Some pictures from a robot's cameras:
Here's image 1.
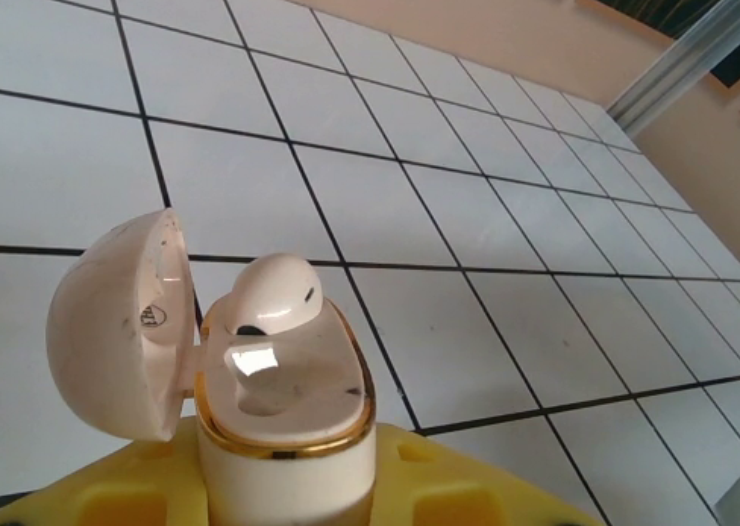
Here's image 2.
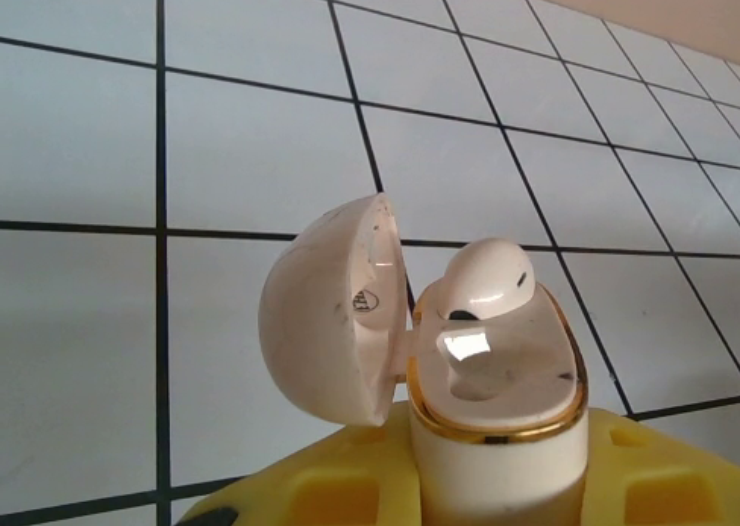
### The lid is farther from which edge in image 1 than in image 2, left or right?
right

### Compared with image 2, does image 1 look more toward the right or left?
right

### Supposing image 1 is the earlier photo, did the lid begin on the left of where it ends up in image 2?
yes

